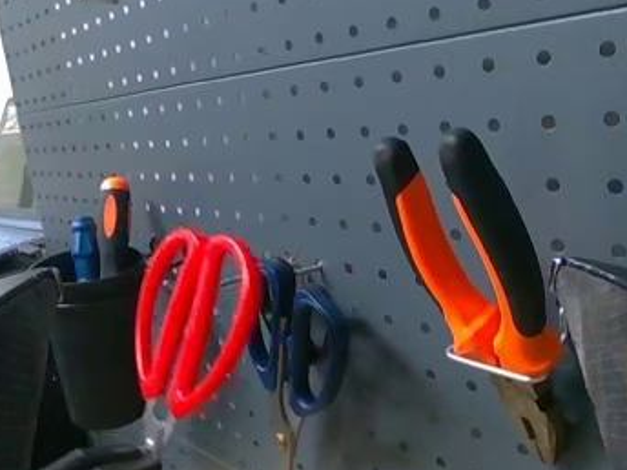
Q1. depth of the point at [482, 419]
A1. 337 mm

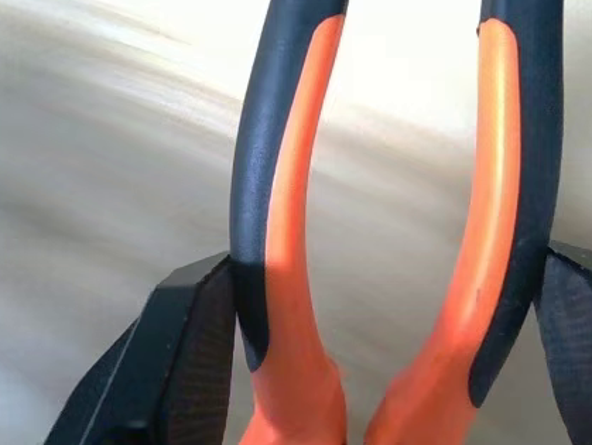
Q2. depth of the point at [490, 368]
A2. 85 mm

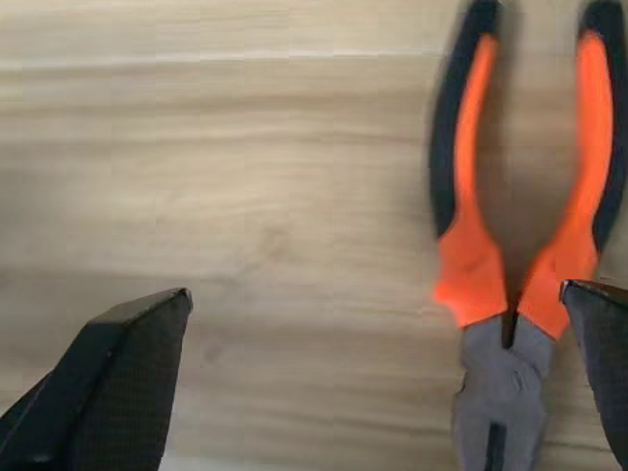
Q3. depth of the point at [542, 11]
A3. 167 mm

